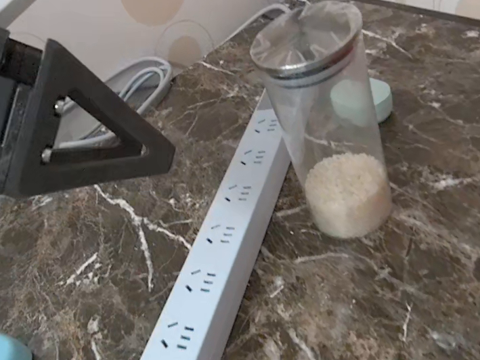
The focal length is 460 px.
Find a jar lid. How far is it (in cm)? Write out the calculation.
Pixel: (305, 41)
Edges: (254, 62), (361, 19)
Size in the image = √((361 - 254)² + (62 - 19)²) = 115 px
Real size ≈ 6.5 cm
Depth = focal length · real size / size in the image = 460 · 6.5 / 115 = 26.0 cm
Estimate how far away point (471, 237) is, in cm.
31.7
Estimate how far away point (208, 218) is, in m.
0.39
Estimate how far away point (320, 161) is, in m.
0.31
